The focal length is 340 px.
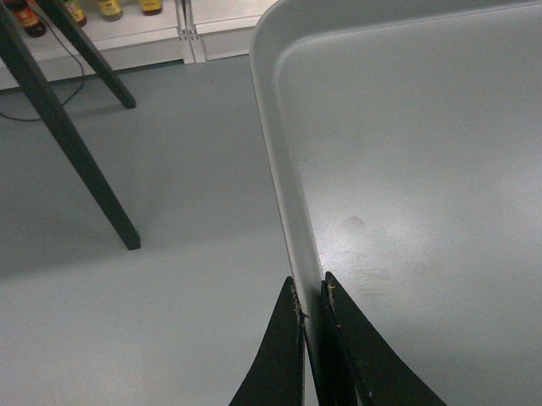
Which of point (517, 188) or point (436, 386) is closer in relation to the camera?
point (436, 386)

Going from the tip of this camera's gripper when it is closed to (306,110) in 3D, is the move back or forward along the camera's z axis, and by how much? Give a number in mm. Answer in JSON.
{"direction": "forward", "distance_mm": 30}

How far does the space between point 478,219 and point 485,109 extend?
4.7 cm

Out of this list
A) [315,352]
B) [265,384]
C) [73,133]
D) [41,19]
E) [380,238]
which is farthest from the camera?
[41,19]

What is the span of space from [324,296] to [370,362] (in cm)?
2.1

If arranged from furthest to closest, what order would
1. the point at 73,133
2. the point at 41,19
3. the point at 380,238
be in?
1. the point at 41,19
2. the point at 73,133
3. the point at 380,238

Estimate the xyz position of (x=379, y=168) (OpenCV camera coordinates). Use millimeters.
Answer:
(36, -14, 120)

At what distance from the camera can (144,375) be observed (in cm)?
84.5

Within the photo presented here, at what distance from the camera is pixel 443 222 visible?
11.1 centimetres

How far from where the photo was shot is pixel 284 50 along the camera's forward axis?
0.445 feet

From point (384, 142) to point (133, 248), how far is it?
3.258 feet

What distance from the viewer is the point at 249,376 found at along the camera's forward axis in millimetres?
64

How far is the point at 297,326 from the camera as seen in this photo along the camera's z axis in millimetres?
76

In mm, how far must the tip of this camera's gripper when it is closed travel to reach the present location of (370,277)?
20

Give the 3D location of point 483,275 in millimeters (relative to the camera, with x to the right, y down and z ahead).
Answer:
(64, 21, 104)

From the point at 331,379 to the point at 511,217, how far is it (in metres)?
0.080

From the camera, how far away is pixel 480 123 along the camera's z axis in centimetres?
12.7

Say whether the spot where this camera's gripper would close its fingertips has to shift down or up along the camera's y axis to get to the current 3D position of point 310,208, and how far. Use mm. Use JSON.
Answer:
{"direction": "up", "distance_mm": 23}

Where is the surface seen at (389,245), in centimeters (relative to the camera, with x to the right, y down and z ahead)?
(3.6, 1.2, 10.7)

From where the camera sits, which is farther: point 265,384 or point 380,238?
point 380,238

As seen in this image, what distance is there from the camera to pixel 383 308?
0.323 ft

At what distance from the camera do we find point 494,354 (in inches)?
3.76

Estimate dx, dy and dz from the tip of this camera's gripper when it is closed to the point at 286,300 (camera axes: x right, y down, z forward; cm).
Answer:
(-0.6, 0.0, -1.8)

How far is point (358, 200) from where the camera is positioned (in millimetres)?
114

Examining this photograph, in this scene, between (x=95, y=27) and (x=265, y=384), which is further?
(x=95, y=27)

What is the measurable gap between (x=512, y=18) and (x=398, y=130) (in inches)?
3.12

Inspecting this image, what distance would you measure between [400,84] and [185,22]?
1.291 metres
